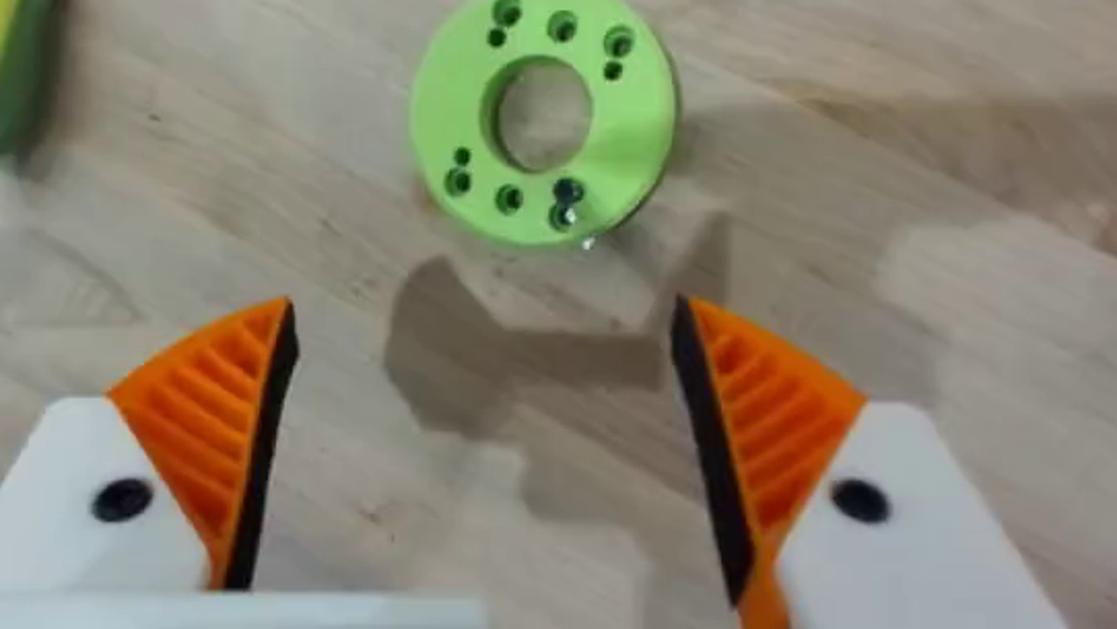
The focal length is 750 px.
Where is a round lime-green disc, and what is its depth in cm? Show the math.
Position in the image: (545, 17)
Endpoints: (411, 111), (677, 111)
Size in the image = 677 - 411 = 266 px
True size ≈ 9.0 cm
Distance from the camera = focal length × true size / size in the image = 750 × 9.0 / 266 = 25.4 cm
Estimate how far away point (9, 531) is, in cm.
12.9
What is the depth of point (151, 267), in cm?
31.6
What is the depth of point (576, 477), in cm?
28.6
